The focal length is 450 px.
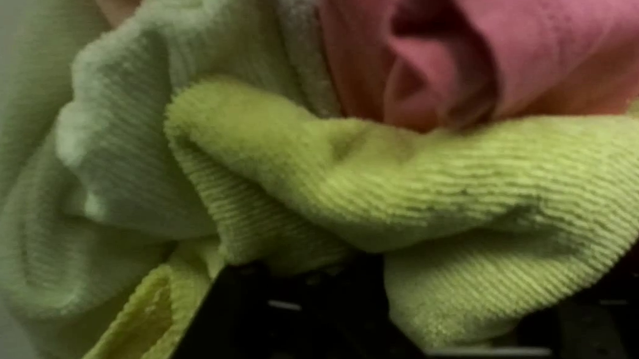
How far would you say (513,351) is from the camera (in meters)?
0.093

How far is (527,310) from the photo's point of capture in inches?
3.48

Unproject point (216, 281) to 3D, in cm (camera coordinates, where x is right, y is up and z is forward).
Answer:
(-2.7, -2.7, 11.9)

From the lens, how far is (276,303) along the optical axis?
0.116 meters

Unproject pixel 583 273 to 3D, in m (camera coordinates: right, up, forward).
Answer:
(0.053, -0.019, 0.087)

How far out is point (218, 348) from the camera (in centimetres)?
9.5

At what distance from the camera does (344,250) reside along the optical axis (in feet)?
0.385

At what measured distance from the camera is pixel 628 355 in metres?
0.082

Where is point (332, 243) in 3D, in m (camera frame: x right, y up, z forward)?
(0.004, -0.017, 0.117)

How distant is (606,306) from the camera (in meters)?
0.097

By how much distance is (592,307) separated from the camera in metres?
0.096

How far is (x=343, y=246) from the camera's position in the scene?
0.384 ft
